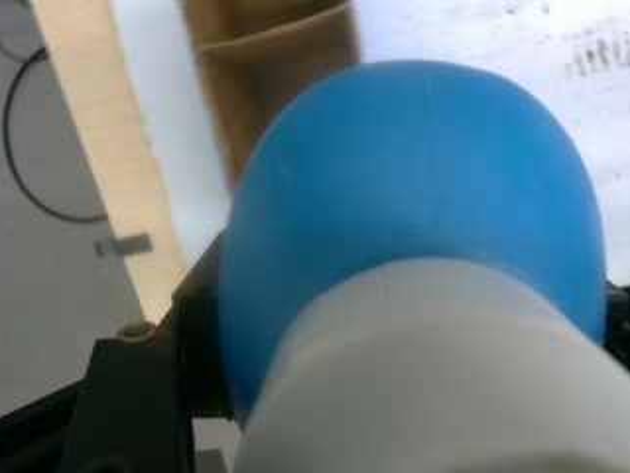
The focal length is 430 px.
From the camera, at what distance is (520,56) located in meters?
0.390

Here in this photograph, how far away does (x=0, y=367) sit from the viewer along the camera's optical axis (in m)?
1.367

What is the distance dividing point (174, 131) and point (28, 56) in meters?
0.942

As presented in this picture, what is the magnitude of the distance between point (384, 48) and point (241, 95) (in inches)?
6.08

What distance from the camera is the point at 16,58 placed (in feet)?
3.650

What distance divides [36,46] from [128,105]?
0.882 metres

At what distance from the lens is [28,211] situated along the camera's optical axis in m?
1.218

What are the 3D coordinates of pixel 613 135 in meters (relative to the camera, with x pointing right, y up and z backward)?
(0.292, 0.099, -0.401)

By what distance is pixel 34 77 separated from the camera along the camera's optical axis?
3.670ft

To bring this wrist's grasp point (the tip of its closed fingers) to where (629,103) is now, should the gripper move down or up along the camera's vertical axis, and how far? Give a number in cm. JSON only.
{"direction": "up", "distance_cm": 13.5}

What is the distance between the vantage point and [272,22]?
0.399m

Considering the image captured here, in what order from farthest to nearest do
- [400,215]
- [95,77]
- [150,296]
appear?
[150,296] → [95,77] → [400,215]

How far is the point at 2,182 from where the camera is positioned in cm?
120.2

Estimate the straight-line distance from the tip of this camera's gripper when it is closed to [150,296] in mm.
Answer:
458

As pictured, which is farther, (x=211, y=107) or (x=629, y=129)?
(x=629, y=129)

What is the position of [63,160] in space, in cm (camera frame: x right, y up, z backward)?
(-66.6, 20.1, -116.6)

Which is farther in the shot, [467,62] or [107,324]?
[107,324]

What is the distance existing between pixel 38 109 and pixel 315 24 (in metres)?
1.153

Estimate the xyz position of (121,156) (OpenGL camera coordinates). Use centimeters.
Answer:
(-20.9, 8.6, -47.3)

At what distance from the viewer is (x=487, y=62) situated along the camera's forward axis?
39.5 centimetres

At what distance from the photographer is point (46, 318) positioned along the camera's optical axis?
4.276 feet

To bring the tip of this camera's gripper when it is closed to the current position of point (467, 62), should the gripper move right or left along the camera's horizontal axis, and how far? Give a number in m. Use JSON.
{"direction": "right", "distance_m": 0.129}

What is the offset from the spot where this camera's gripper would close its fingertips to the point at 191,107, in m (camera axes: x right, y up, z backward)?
(-0.139, 0.137, -0.324)

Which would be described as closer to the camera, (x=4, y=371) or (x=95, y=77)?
(x=95, y=77)

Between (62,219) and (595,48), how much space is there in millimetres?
1276

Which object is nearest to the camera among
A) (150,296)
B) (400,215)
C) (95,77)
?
(400,215)

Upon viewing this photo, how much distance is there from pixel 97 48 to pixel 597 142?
511mm
